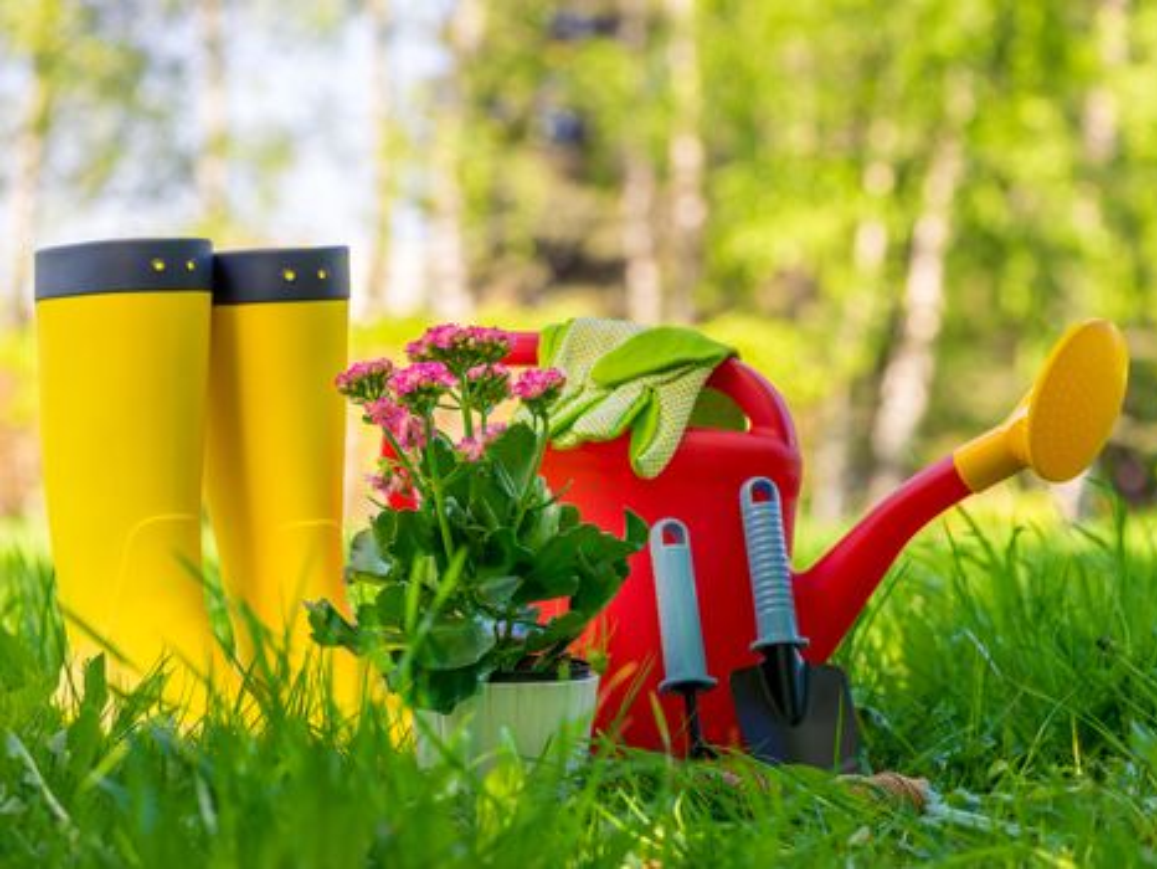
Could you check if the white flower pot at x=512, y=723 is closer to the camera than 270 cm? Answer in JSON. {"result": true}
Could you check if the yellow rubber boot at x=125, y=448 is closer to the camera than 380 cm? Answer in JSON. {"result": true}
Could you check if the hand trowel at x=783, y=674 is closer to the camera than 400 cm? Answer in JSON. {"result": true}
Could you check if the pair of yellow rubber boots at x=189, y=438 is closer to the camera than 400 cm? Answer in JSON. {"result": true}
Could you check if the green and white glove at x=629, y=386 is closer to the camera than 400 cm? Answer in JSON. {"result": true}
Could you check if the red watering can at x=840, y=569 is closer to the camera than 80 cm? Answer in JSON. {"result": false}
